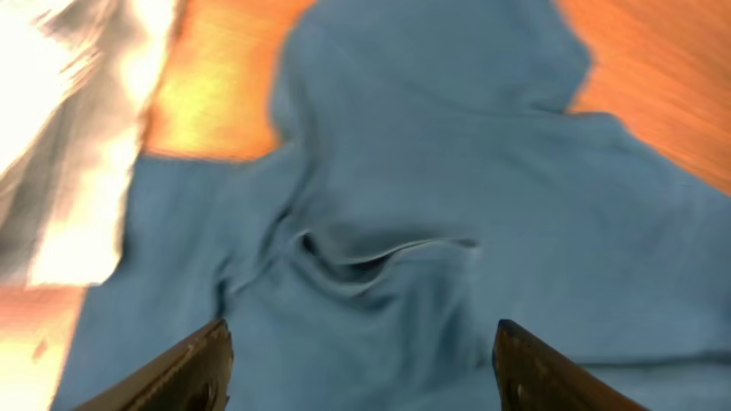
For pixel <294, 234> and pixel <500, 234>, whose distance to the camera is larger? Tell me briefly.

Looks like pixel <500, 234>.

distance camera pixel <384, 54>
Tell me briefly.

That's 28.1 cm.

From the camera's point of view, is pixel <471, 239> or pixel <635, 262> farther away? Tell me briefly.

The farther one is pixel <635, 262>.

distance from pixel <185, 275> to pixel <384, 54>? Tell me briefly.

Somewhere around 20.9 cm.

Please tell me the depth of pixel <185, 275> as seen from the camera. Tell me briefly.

Maybe 23.0 cm.

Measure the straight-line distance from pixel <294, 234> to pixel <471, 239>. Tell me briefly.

14.4 cm

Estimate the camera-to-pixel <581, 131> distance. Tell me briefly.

Close to 34.9 cm.

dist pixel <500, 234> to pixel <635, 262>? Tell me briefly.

They're about 17.2 cm apart.

